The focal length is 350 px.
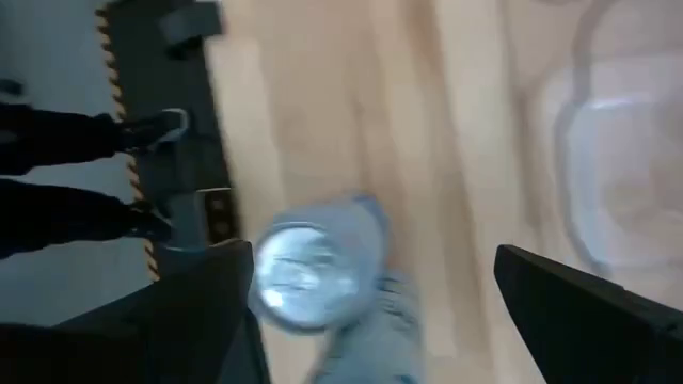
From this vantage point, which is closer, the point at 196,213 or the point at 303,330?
the point at 303,330

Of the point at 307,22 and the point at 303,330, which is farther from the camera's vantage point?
the point at 307,22

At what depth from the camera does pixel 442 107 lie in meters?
0.255

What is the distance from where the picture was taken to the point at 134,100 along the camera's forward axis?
1248 mm

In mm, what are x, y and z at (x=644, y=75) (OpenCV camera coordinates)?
(201, -80, 229)

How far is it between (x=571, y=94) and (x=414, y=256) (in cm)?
15.9

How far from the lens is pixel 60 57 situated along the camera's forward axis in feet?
4.322

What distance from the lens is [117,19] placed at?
1.241m

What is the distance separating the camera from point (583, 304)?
0.072 meters

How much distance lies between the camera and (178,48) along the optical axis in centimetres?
28.8

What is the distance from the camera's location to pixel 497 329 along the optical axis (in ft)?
0.854

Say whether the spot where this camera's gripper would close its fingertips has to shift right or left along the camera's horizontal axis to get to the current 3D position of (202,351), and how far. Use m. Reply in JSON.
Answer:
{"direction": "left", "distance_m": 0.042}

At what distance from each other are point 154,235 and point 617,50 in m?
1.243

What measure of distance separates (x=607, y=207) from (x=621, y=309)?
0.220 m

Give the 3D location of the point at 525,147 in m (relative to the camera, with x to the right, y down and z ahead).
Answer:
(0.130, -0.033, 0.246)

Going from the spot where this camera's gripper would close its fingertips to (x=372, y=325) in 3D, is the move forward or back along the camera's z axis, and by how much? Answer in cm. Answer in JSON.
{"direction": "forward", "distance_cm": 6.0}

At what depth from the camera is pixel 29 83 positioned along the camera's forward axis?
1354 millimetres

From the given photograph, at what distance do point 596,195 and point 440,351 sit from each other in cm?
16.2

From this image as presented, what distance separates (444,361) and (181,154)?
0.258 m

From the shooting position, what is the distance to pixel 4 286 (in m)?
1.447

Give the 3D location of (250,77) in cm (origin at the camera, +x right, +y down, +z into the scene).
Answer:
(-7.6, -9.5, 28.1)

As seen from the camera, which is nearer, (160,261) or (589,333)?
(589,333)

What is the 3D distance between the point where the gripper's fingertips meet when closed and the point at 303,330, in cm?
7.5

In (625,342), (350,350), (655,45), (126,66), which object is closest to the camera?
(625,342)

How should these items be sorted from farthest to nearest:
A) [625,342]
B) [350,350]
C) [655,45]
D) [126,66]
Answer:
[126,66]
[655,45]
[350,350]
[625,342]

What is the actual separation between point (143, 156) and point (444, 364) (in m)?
1.271

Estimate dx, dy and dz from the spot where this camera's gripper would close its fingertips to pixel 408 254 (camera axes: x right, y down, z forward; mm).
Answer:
(40, 28, 159)
